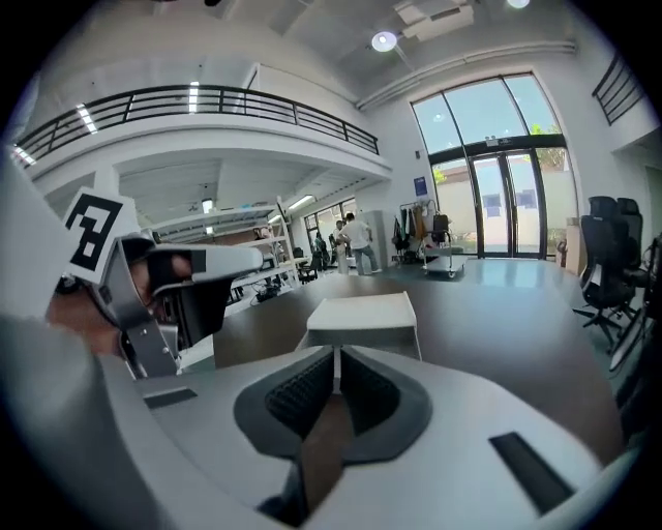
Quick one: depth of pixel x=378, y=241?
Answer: Close to 14.5 feet.
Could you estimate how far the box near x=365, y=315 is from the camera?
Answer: That's 1.2 feet.
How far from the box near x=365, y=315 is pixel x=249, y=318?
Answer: Around 1.8 feet.
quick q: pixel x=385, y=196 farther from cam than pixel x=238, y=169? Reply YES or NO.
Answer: YES
